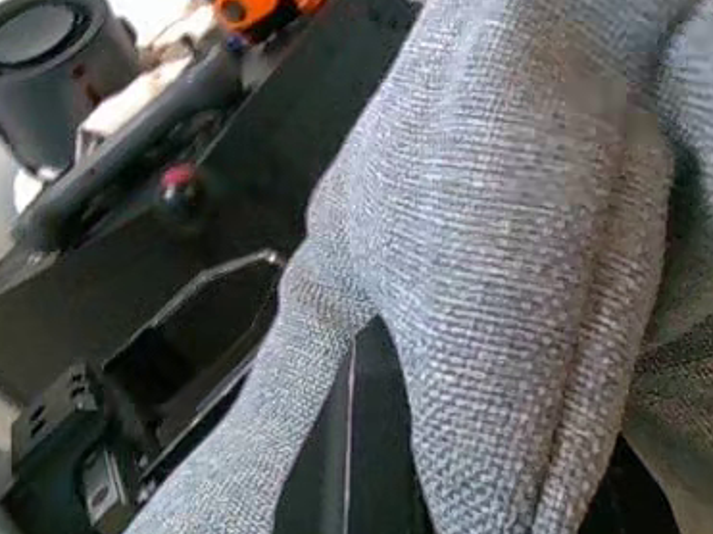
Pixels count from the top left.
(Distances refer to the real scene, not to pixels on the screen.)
The spot at 508,70 and the spot at 264,131 sit about 49 centimetres from each other.
The spot at 437,304 sits 7 centimetres from the camera.
The spot at 52,85 has a depth from the camera of 64 centimetres.
